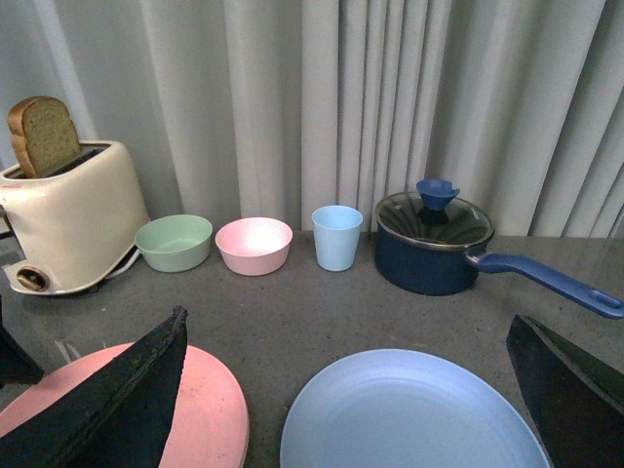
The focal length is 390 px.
[request] How far is pixel x=40, y=256 from where the picture was taken?
[reply] around 48.2 cm
[request] From where this photo was taken, how far away is pixel x=448, y=446?
[reply] around 35.1 cm
[request] What depth would a depth sensor at the camera report for pixel x=479, y=349?
[reply] around 45.7 cm
